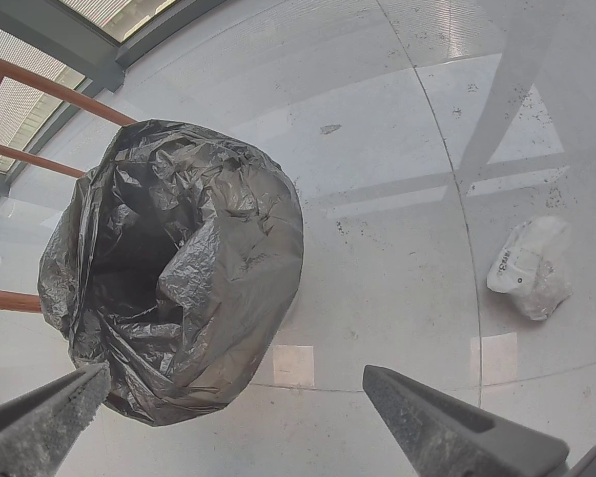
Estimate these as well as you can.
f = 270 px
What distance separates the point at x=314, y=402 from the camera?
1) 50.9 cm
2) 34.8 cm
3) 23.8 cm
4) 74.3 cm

2

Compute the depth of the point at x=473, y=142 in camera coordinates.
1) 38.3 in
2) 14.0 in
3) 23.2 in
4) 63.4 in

2

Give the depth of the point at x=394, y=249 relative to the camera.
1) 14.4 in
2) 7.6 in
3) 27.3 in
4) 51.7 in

1

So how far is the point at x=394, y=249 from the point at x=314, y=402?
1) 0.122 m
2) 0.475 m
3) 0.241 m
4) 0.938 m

3

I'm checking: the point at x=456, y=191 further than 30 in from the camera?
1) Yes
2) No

2

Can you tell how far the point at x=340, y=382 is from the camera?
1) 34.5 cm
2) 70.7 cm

1

